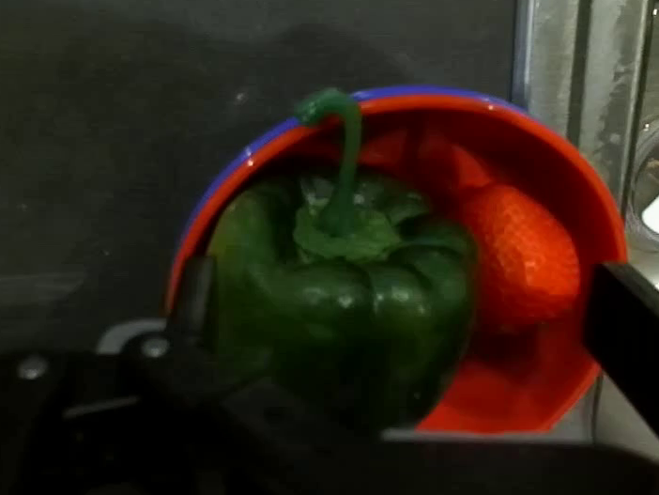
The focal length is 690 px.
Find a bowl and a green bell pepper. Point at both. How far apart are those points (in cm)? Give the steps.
Bowl: at (527, 374), depth ≈ 21.8 cm
Green bell pepper: at (343, 299), depth ≈ 16.5 cm
Difference across the image ≈ 7.0 cm
Depth difference = 21.8 - 16.5 = 5.3 cm
Total distance = √(difference across the image² + depth difference²) = √(7.0² + 5.3²) = 8.8 cm
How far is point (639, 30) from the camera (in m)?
0.226
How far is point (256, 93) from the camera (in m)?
0.230
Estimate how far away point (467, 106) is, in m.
0.183
